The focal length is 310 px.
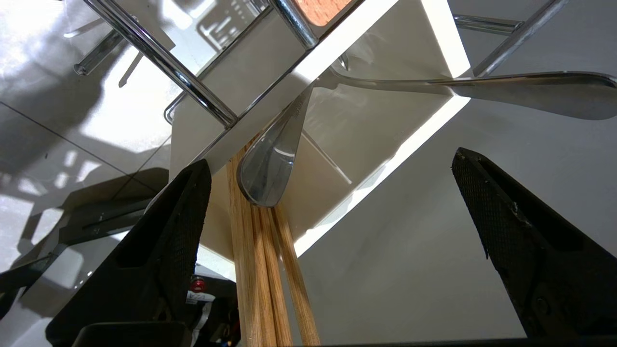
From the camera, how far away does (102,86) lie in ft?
2.053

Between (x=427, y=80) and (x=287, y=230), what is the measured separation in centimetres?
11.0

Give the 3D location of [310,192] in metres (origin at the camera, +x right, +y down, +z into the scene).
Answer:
(0.002, 0.008, 0.175)

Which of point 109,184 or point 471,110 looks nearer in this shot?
point 471,110

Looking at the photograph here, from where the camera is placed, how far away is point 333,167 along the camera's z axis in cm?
18.0

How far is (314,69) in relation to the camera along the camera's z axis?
12.5 cm

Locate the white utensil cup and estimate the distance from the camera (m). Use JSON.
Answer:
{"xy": [385, 119], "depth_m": 0.177}

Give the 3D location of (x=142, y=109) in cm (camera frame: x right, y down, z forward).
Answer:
(-35.4, -14.9, 67.0)

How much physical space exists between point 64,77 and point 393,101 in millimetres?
682

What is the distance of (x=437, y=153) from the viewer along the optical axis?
0.201 metres

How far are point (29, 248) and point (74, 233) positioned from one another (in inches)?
12.25

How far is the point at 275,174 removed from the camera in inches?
4.37

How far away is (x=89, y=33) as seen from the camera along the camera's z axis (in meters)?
0.582

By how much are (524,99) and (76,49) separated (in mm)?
727

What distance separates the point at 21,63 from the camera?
22.32 inches

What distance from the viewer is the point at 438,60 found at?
14.9 cm

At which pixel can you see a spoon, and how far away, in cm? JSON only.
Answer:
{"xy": [269, 164], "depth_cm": 10.9}

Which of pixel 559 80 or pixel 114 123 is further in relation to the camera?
pixel 114 123

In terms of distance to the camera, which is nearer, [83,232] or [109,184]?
[83,232]

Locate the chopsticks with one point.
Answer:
[269, 269]
